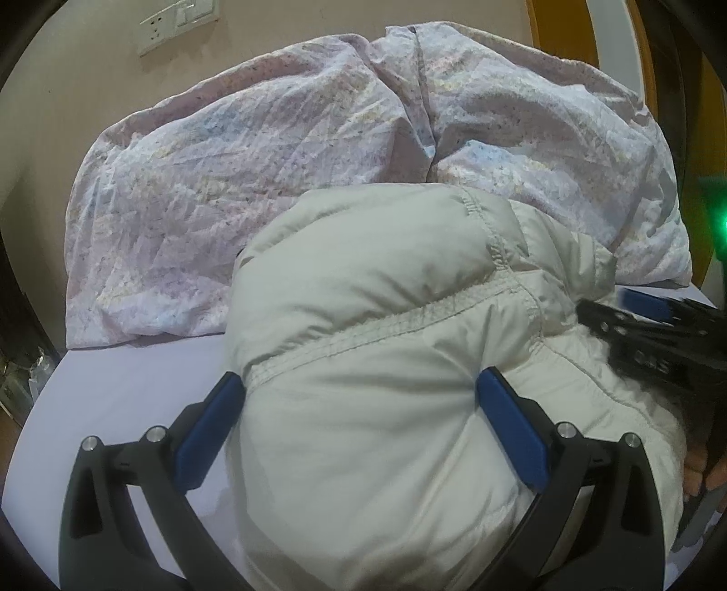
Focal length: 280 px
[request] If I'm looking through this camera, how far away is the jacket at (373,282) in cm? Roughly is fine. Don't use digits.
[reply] Eleven centimetres
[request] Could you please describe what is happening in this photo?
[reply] A gripper with blue-padded fingers is at a puffy, off-white padded item with stitched seams, which rests on a pale surface. Part of a second gripper and some of a person's fingers can be seen at the right. Behind the item is a pale, speckled patterned cloth, with a beige wall beyond it.
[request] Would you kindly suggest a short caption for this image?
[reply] Grippers handling a puffy padded item
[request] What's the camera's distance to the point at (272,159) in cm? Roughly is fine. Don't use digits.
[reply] Twenty-four centimetres
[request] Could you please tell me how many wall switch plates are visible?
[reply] There is one switch plate on the wall.
